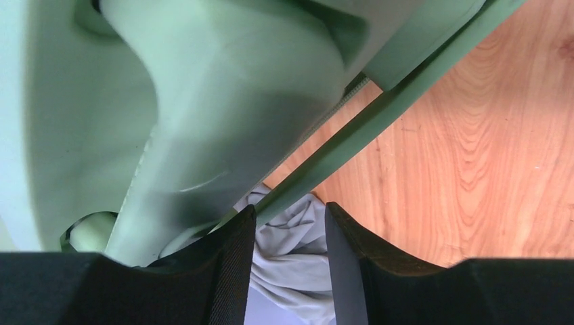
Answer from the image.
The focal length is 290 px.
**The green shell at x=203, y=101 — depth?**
About 2.0 inches

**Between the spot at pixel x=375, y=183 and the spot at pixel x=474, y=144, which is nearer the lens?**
The spot at pixel x=474, y=144

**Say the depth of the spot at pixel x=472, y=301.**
About 1.4 inches

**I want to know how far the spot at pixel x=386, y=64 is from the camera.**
About 3.2 inches

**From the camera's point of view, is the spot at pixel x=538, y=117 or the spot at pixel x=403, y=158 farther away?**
The spot at pixel x=403, y=158

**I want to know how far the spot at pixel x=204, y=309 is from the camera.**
About 2.6 inches

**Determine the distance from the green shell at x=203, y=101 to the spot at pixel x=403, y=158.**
About 10.7 inches

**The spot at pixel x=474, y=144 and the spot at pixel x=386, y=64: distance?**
About 8.6 inches

